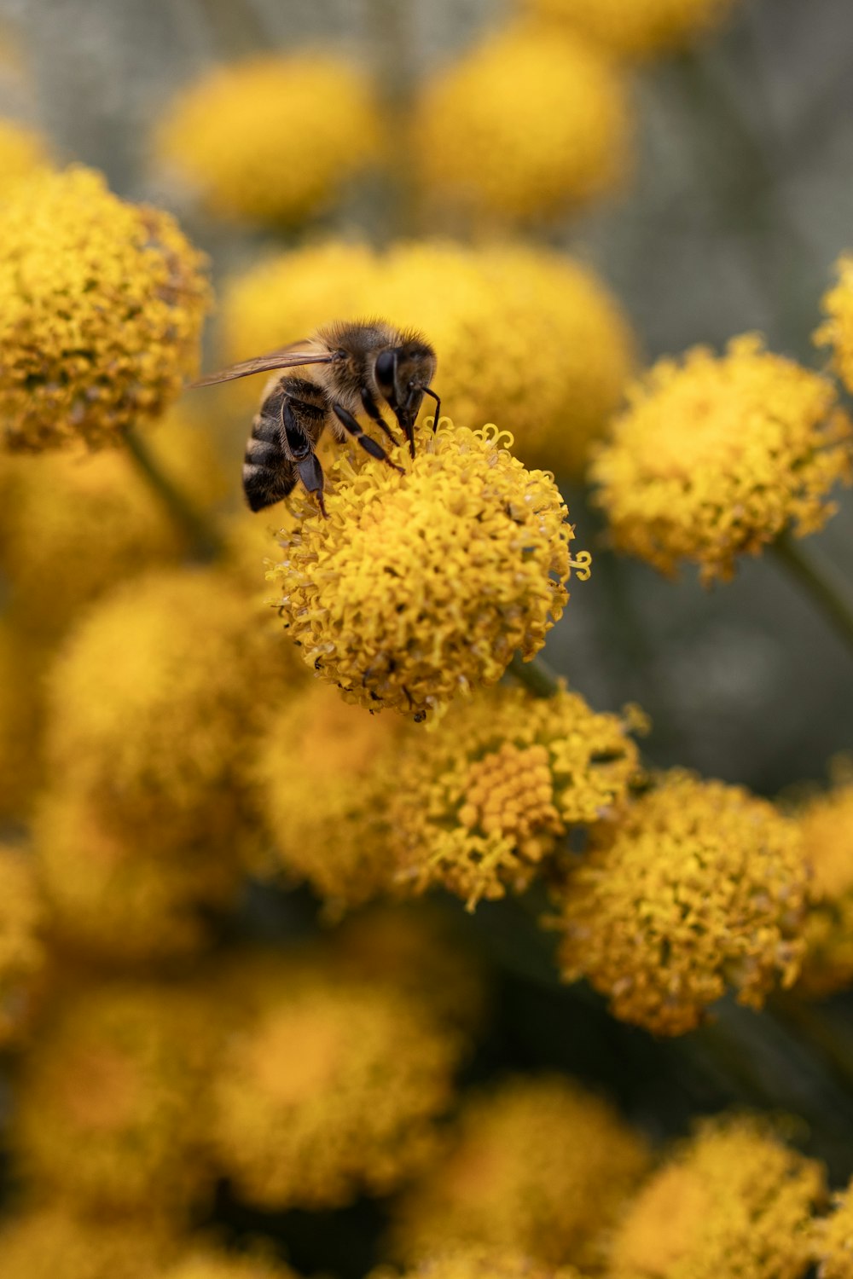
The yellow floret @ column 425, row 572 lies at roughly 120 millimetres from the camera.
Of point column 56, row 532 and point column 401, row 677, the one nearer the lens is point column 401, row 677.
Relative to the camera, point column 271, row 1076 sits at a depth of 160 millimetres.
